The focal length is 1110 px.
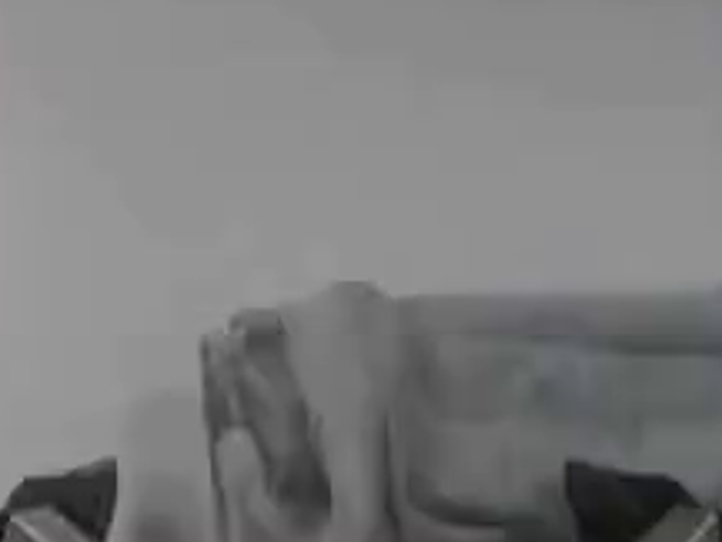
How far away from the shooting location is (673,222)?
352mm

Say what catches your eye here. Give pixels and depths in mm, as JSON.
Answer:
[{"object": "bunched grey shirt", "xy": [713, 423], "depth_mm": 256}]

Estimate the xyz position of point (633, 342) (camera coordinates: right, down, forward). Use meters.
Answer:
(0.067, 0.017, 0.280)

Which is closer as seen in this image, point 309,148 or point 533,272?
point 533,272

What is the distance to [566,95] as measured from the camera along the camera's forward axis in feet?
1.388

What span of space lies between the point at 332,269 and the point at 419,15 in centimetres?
20.2

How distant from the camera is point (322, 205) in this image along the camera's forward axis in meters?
0.342

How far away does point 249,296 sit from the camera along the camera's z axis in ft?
0.984

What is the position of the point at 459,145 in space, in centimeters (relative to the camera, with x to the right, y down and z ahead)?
(3.3, -4.4, 38.3)

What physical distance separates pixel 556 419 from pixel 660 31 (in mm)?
282

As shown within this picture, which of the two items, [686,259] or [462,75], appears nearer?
[686,259]

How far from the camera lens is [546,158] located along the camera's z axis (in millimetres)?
379

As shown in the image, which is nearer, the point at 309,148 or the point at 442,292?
the point at 442,292

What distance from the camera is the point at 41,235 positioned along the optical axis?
0.315 metres

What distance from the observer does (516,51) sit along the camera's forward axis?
45.3 cm

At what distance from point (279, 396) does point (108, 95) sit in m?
0.186

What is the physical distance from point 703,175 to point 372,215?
0.119 metres

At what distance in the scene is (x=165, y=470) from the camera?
241 millimetres
